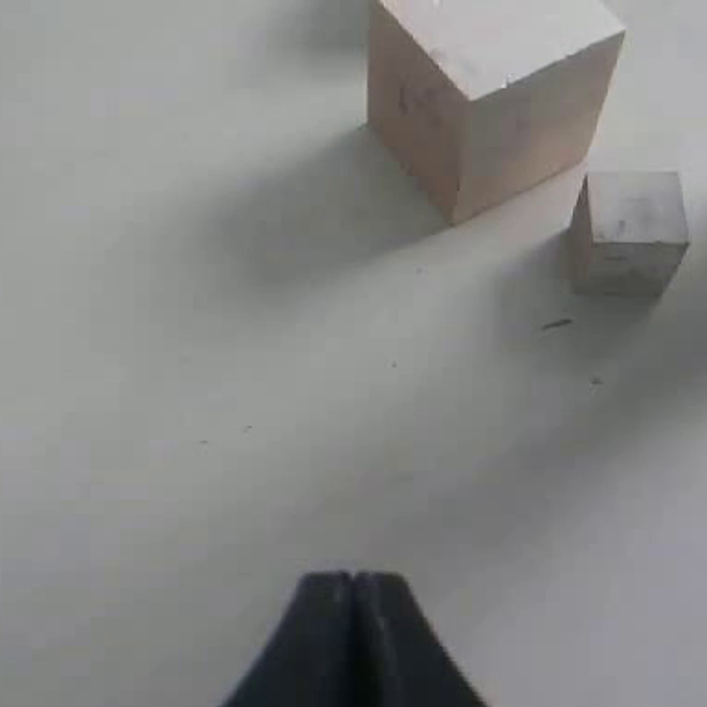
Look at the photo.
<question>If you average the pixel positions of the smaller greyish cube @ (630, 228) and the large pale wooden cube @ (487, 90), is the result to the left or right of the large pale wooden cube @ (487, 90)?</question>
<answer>Right.</answer>
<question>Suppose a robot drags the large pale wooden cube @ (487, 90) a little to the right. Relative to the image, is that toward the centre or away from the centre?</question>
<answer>Away from the centre.</answer>
